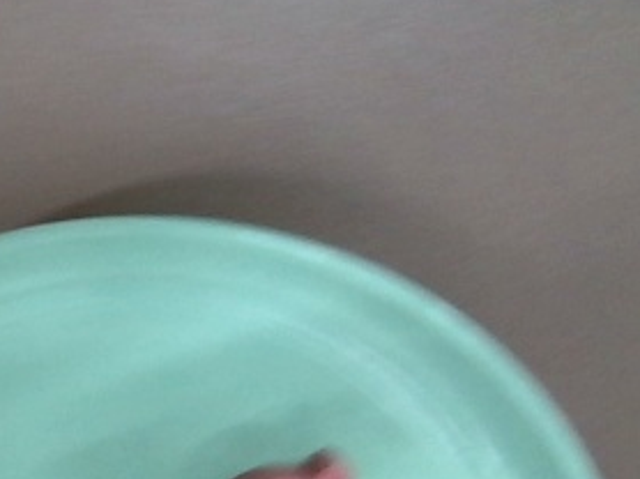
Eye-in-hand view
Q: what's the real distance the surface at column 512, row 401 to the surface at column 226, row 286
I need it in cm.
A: roughly 5.7 cm
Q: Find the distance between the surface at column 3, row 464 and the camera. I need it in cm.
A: It's 17.5 cm away.
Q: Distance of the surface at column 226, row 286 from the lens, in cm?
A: Depth: 17.1 cm.
